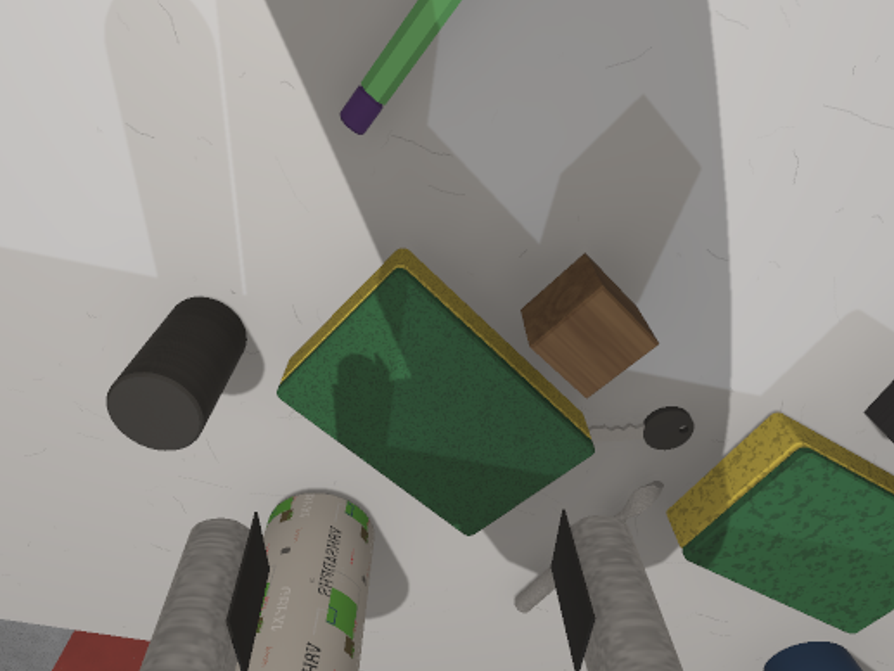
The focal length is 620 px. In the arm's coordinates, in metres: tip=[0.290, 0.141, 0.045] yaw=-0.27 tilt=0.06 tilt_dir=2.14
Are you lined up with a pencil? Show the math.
Pencil: at (422, 25)
Where the gripper would land: (422, 310)
Offset right in the image ≈ -0.001 m
Offset up in the image ≈ 0.083 m
Image right, in the arm's axes = (cos(yaw), sin(yaw)) = (cos(-0.27), sin(-0.27)) = (0.964, -0.267)
Image up, in the arm's axes = (-sin(yaw), cos(yaw)) = (0.267, 0.964)
Move = offset right × image right + offset up × image up = -0.001 × (0.964, -0.267) + 0.083 × (0.267, 0.964) = (0.021, 0.080) m
Target = tip + move = (0.290, 0.141) + (0.021, 0.080) = (0.311, 0.221) m
Distance to move = √(0.021² + 0.080²) = 0.083 m
Lined up (within 0.02 m)? 0.083 ≥ 0.02, so no
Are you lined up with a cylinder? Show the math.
Cylinder: at (178, 376)
Where the gripper would land: (422, 310)
Offset right in the image ≈ -0.078 m
Offset up in the image ≈ -0.011 m
Image right, in the arm's axes = (cos(yaw), sin(yaw)) = (cos(-0.27), sin(-0.27)) = (0.964, -0.267)
Image up, in the arm's axes = (-sin(yaw), cos(yaw)) = (0.267, 0.964)
Move = offset right × image right + offset up × image up = -0.078 × (0.964, -0.267) + (-0.011) × (0.267, 0.964) = (-0.078, 0.010) m
Target = tip + move = (0.290, 0.141) + (-0.078, 0.010) = (0.212, 0.151) m
Distance to move = √((-0.078)² + 0.010²) = 0.079 m
Lined up (within 0.02 m)? 0.079 ≥ 0.02, so no
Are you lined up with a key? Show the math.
Key: at (652, 429)
Where the gripper would land: (422, 310)
Offset right in the image ≈ 0.099 m
Offset up in the image ≈ -0.065 m
Image right, in the arm's axes = (cos(yaw), sin(yaw)) = (cos(-0.27), sin(-0.27)) = (0.964, -0.267)
Image up, in the arm's axes = (-sin(yaw), cos(yaw)) = (0.267, 0.964)
Move = offset right × image right + offset up × image up = 0.099 × (0.964, -0.267) + (-0.065) × (0.267, 0.964) = (0.078, -0.089) m
Target = tip + move = (0.290, 0.141) + (0.078, -0.089) = (0.368, 0.052) m
Distance to move = √(0.078² + (-0.089)²) = 0.118 m
Lined up (within 0.02 m)? 0.118 ≥ 0.02, so no
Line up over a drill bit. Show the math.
Drill bit: at (543, 581)
Where the gripper would land: (422, 310)
Offset right in the image ≈ 0.064 m
Offset up in the image ≈ -0.160 m
Image right, in the arm's axes = (cos(yaw), sin(yaw)) = (cos(-0.27), sin(-0.27)) = (0.964, -0.267)
Image up, in the arm's axes = (-sin(yaw), cos(yaw)) = (0.267, 0.964)
Move = offset right × image right + offset up × image up = 0.064 × (0.964, -0.267) + (-0.160) × (0.267, 0.964) = (0.019, -0.171) m
Target = tip + move = (0.290, 0.141) + (0.019, -0.171) = (0.309, -0.030) m
Distance to move = √(0.019² + (-0.171)²) = 0.172 m
Lined up before moving (within 0.02 m)? 0.172 ≥ 0.02, so no
